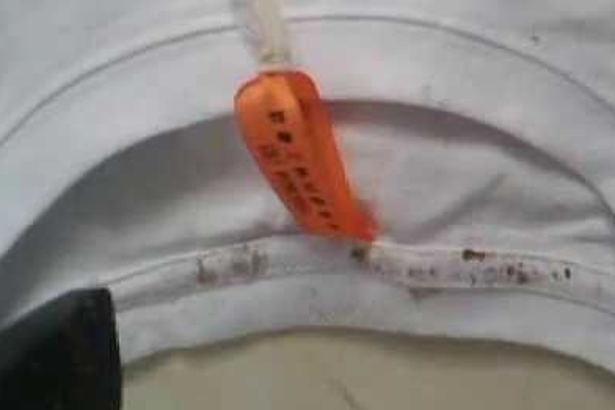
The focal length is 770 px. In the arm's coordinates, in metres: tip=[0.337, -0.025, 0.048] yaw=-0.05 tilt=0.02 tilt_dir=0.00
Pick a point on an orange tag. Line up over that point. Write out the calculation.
Orange tag: at (284, 120)
Spot straight below the gripper: (421, 181)
Offset right in the image: about -0.027 m
Offset up in the image: about 0.022 m
Image right, in the arm's axes = (cos(yaw), sin(yaw)) = (cos(-0.05), sin(-0.05)) = (0.999, -0.050)
Image up, in the arm's axes = (-sin(yaw), cos(yaw)) = (0.050, 0.999)
Move = offset right * image right + offset up * image up = -0.027 * (0.999, -0.050) + 0.022 * (0.050, 0.999) = (-0.026, 0.023) m
Goal = tip + move = (0.337, -0.025) + (-0.026, 0.023) = (0.311, -0.002) m
Length of the move = sqrt((-0.026)^2 + 0.023^2) = 0.035 m
Already lined up (within 0.02 m)? 0.035 >= 0.02, so no
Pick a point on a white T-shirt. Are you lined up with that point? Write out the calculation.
White T-shirt: at (607, 36)
Spot straight below the gripper: (421, 181)
Offset right in the image: about 0.041 m
Offset up in the image: about 0.033 m
Image right, in the arm's axes = (cos(yaw), sin(yaw)) = (cos(-0.05), sin(-0.05)) = (0.999, -0.050)
Image up, in the arm's axes = (-sin(yaw), cos(yaw)) = (0.050, 0.999)
Move = offset right * image right + offset up * image up = 0.041 * (0.999, -0.050) + 0.033 * (0.050, 0.999) = (0.043, 0.031) m
Goal = tip + move = (0.337, -0.025) + (0.043, 0.031) = (0.380, 0.006) m
Length of the move = sqrt(0.043^2 + 0.031^2) = 0.053 m
Lined up (within 0.02 m)? 0.053 >= 0.02, so no
